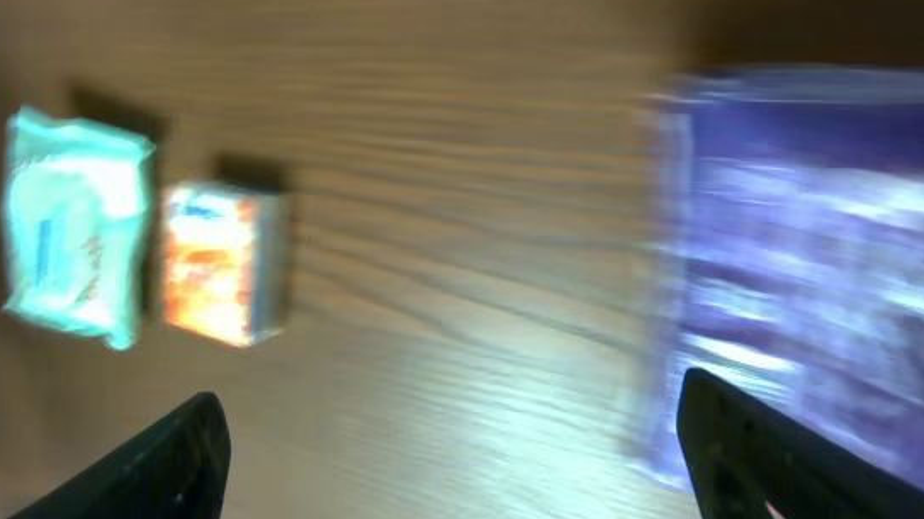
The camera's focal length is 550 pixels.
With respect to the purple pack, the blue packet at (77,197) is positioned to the left in the frame.
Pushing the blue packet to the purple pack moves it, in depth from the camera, closer
